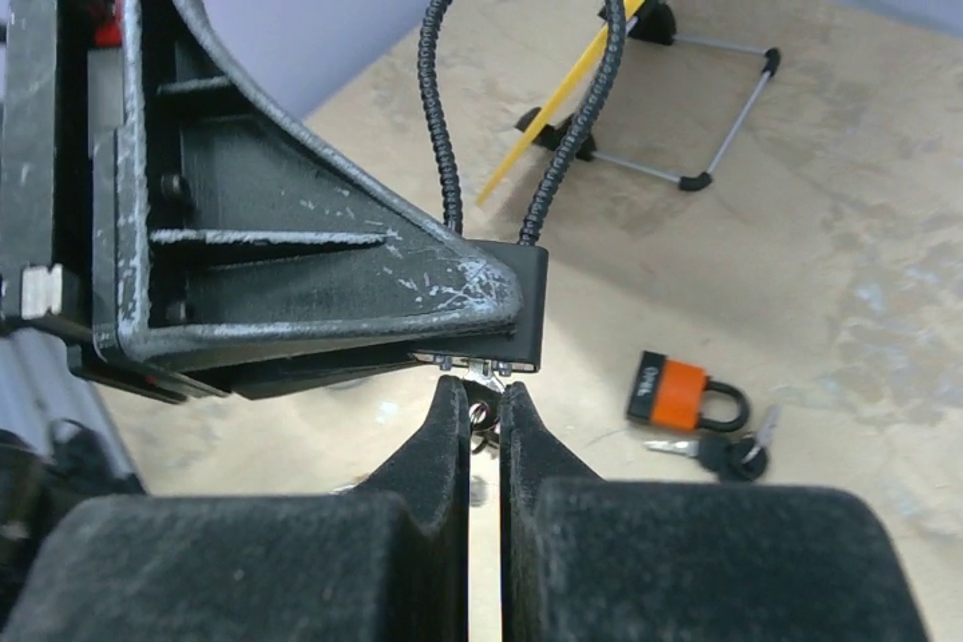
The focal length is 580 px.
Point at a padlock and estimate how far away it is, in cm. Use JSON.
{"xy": [673, 384], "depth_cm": 36.2}
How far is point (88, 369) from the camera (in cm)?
12.0
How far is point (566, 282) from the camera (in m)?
0.442
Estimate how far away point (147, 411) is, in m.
0.492
